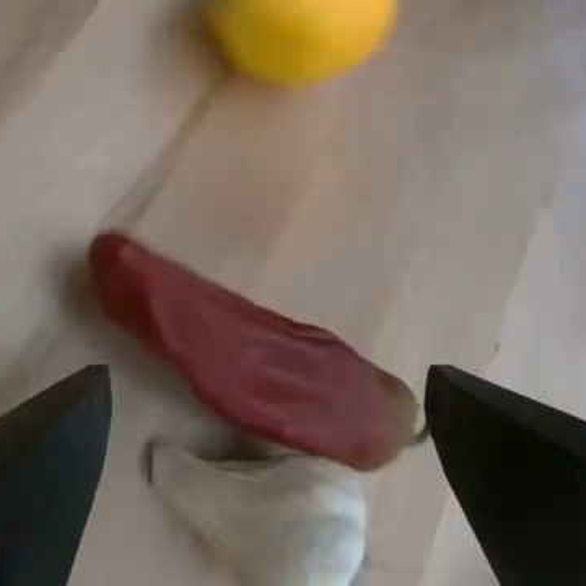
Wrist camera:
L/R offset from the jaws to the red chili: Left by 0.1in
the lemon L/R of the gripper: Right
wrist frame vert delta from the tool axis to the white garlic: Down by 2.0in
sensor-to-lemon distance: 6.0in
range to the white garlic: 5.8in
